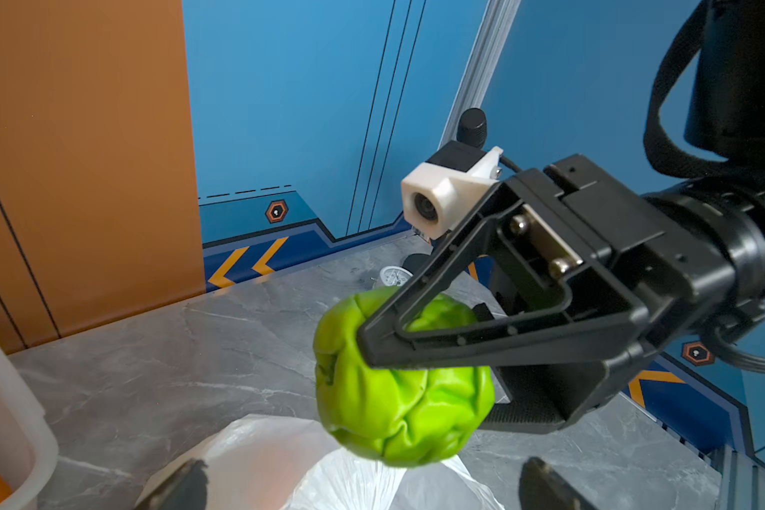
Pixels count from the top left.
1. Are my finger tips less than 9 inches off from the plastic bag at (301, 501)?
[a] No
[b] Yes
[b] Yes
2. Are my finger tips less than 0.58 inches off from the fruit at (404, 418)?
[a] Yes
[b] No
[b] No
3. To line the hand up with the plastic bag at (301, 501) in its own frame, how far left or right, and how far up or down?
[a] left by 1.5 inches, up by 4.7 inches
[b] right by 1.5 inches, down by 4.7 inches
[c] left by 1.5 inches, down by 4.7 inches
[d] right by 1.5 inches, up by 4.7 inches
[c] left by 1.5 inches, down by 4.7 inches
